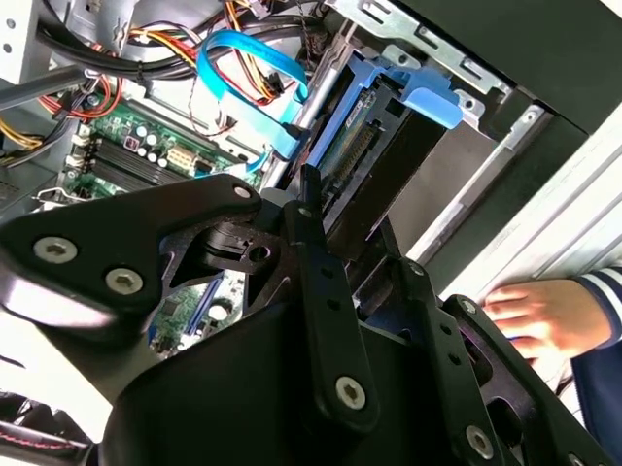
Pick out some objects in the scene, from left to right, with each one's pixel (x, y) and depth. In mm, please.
1. black cable bundle: [51, 32], 204 mm
2. green motherboard: [171, 152], 320 mm

